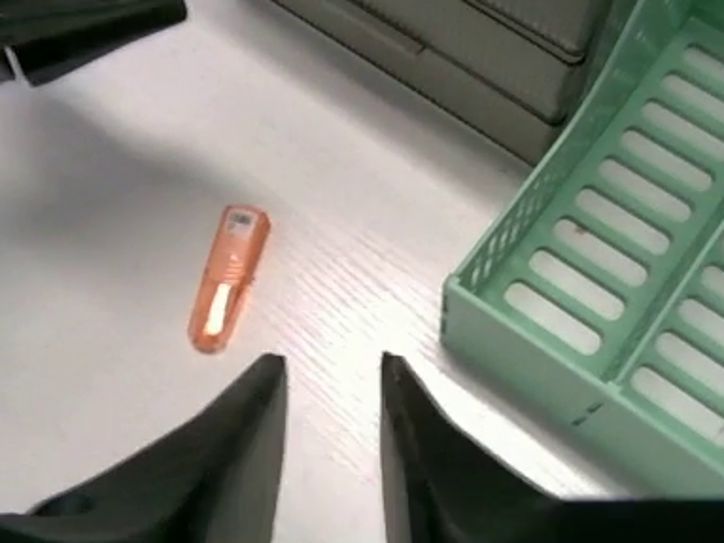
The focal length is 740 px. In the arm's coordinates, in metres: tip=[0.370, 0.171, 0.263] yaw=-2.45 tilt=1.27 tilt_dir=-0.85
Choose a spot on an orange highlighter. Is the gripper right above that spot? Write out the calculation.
Orange highlighter: at (239, 243)
Going straight down, the gripper lands at: (388, 505)
Gap right in the image ≈ -0.082 m
Gap up in the image ≈ 0.141 m
Image right, in the arm's axes = (cos(yaw), sin(yaw)) = (cos(-2.45), sin(-2.45)) = (-0.770, -0.638)
Image up, in the arm's axes = (-sin(yaw), cos(yaw)) = (0.638, -0.770)
Move = gap right * image right + gap up * image up = -0.082 * (-0.770, -0.638) + 0.141 * (0.638, -0.770) = (0.153, -0.056) m
Goal = tip + move = (0.370, 0.171) + (0.153, -0.056) = (0.523, 0.115) m
Distance to move = sqrt(0.153^2 + (-0.056)^2) = 0.163 m
Lined up (within 0.02 m)? 0.163 >= 0.02, so no
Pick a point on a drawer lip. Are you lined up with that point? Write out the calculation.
Drawer lip: at (545, 42)
Going straight down, the gripper lands at: (388, 505)
Gap right in the image ≈ 0.077 m
Gap up in the image ≈ 0.189 m
Image right, in the arm's axes = (cos(yaw), sin(yaw)) = (cos(-2.45), sin(-2.45)) = (-0.770, -0.638)
Image up, in the arm's axes = (-sin(yaw), cos(yaw)) = (0.638, -0.770)
Move = gap right * image right + gap up * image up = 0.077 * (-0.770, -0.638) + 0.189 * (0.638, -0.770) = (0.061, -0.195) m
Goal = tip + move = (0.370, 0.171) + (0.061, -0.195) = (0.431, -0.024) m
Distance to move = sqrt(0.061^2 + (-0.195)^2) = 0.204 m
Lined up (within 0.02 m)? 0.204 >= 0.02, so no
